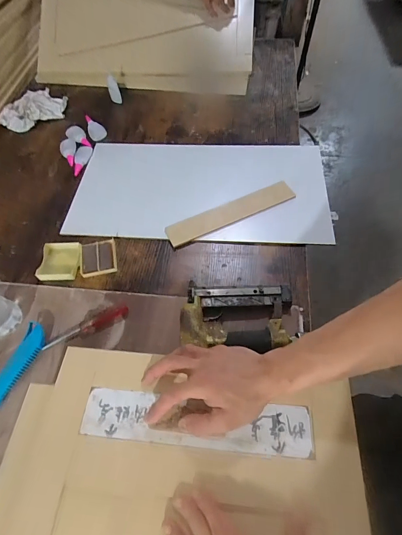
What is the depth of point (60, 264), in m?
0.59
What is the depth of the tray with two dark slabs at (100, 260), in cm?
60.0
